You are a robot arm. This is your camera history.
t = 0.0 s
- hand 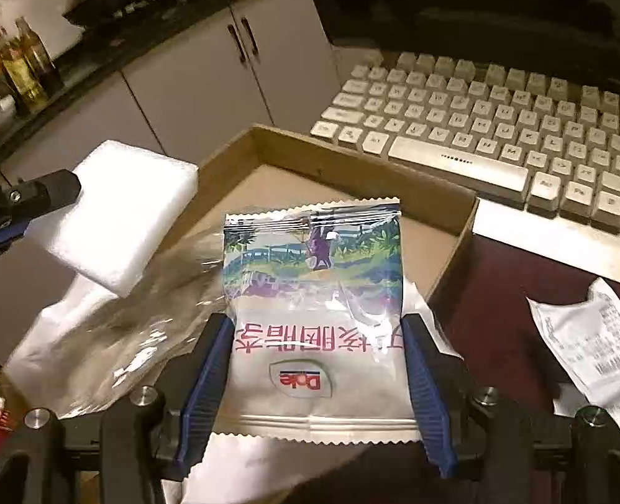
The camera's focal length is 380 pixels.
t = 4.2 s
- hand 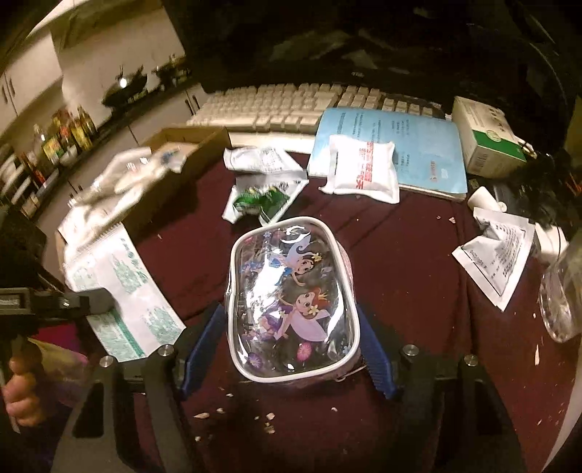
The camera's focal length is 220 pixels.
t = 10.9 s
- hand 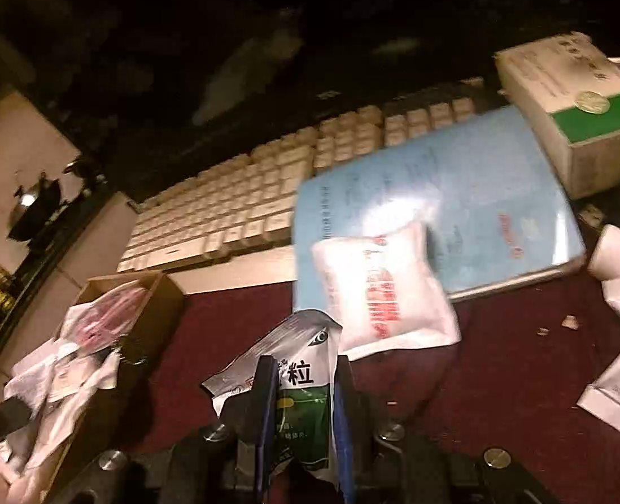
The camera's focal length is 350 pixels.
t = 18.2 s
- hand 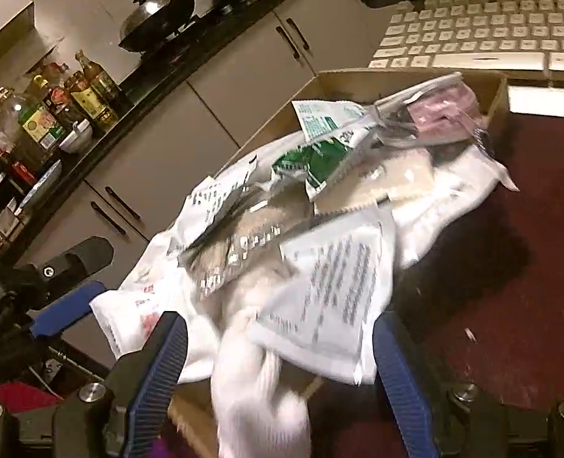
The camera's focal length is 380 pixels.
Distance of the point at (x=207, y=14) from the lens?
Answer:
122.6 centimetres
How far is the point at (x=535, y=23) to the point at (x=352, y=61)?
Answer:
114.1 centimetres
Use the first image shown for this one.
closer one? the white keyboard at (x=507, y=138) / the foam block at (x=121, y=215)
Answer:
the foam block
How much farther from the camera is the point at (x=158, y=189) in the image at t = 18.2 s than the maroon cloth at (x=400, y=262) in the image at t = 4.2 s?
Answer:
81.6 centimetres
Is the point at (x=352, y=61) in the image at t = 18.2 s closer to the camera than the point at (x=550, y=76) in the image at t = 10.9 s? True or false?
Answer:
false
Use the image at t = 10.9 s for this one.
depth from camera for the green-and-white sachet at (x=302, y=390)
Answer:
11.0 centimetres
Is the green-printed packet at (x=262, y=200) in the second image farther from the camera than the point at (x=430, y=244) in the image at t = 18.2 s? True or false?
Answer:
true
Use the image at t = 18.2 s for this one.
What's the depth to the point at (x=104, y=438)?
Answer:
6.4 centimetres
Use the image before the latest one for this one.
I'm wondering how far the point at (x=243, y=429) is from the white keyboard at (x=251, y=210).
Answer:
23.4 centimetres
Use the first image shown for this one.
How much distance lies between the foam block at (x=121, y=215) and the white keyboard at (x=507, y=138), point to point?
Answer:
24.6 centimetres
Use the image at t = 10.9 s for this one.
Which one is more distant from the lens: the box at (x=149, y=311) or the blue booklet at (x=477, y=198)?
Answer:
the box
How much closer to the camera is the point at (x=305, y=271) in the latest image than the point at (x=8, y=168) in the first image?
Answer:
48.6 centimetres
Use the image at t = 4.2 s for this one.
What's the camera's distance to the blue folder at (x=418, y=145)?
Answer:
19.1 centimetres
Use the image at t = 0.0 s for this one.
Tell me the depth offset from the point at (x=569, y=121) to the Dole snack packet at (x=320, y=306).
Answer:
-9.6 centimetres
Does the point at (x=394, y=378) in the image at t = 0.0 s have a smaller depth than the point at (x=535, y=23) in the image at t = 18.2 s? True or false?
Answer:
true
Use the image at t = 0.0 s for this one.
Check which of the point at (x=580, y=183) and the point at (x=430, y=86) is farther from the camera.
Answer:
the point at (x=430, y=86)
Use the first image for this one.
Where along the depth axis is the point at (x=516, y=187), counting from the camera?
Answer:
21.8 centimetres
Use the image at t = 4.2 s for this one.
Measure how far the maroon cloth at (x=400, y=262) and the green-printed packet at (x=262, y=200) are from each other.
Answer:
12.1 centimetres
